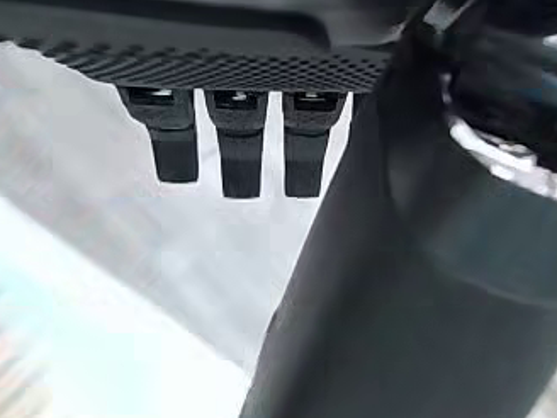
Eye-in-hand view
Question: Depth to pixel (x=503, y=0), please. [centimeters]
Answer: Seen from the camera, pixel (x=503, y=0) lies at a depth of 6.0 cm.

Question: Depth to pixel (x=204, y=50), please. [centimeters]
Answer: Seen from the camera, pixel (x=204, y=50) lies at a depth of 7.9 cm.

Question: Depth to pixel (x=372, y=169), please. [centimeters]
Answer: Seen from the camera, pixel (x=372, y=169) lies at a depth of 6.9 cm.

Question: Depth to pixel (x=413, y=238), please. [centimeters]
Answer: Seen from the camera, pixel (x=413, y=238) lies at a depth of 6.7 cm.

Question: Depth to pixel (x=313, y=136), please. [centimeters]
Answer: Seen from the camera, pixel (x=313, y=136) lies at a depth of 14.0 cm.

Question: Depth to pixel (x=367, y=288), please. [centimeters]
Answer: Seen from the camera, pixel (x=367, y=288) lies at a depth of 7.3 cm.

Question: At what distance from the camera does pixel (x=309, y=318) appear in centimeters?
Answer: Seen from the camera, pixel (x=309, y=318) lies at a depth of 8.3 cm.

